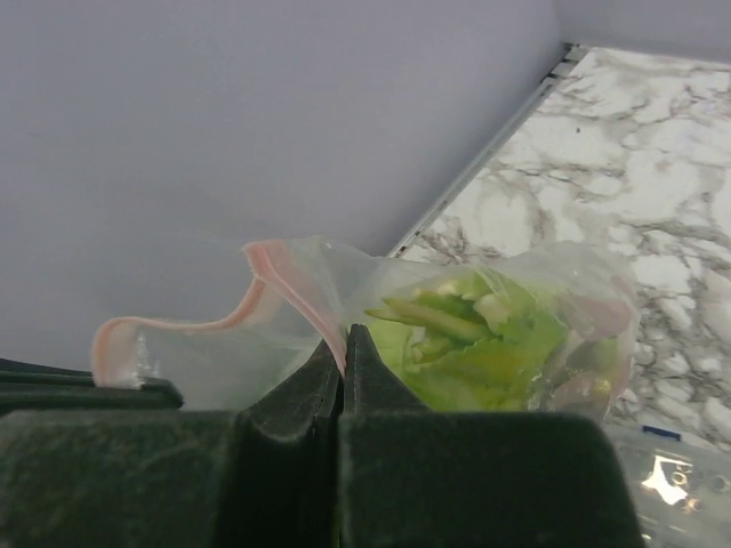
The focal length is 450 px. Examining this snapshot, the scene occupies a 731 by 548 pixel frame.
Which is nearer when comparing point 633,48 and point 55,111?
point 55,111

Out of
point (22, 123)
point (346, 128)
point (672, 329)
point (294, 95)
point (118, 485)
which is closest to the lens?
point (118, 485)

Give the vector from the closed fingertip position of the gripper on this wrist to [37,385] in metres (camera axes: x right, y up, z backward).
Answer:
(-0.120, -0.022, -0.020)

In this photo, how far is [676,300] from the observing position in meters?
0.423

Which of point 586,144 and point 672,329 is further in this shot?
point 586,144

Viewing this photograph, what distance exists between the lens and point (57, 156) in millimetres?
399

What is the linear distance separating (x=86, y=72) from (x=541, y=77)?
59.5 cm

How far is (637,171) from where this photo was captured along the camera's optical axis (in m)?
0.502

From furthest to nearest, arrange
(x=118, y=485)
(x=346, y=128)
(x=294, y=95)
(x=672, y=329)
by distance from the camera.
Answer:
(x=346, y=128), (x=294, y=95), (x=672, y=329), (x=118, y=485)

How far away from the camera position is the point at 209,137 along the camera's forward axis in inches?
18.13

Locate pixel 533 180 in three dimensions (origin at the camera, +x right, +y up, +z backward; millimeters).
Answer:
(211, 122, -569)

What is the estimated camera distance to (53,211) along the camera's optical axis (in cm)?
41.8

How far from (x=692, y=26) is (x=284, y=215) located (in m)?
0.523

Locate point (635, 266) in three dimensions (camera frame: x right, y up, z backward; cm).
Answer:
(27.4, 1.0, -45.7)

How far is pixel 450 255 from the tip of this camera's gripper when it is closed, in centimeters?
45.0

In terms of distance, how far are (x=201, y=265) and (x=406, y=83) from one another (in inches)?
13.17

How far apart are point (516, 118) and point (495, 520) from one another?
687mm

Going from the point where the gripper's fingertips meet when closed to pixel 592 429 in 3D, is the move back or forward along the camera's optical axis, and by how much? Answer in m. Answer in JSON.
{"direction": "back", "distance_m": 0.115}

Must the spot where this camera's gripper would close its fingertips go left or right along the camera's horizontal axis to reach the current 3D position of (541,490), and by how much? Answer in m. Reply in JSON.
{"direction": "right", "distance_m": 0.018}

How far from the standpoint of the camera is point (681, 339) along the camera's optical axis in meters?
0.407

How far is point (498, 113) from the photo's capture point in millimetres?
668

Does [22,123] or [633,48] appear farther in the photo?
[633,48]

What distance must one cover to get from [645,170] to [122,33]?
543mm

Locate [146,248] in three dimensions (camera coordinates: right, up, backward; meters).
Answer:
(-0.241, 0.031, -0.484)

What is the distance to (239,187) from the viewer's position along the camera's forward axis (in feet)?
1.657

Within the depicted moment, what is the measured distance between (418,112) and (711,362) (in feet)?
1.388

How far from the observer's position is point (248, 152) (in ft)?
1.609
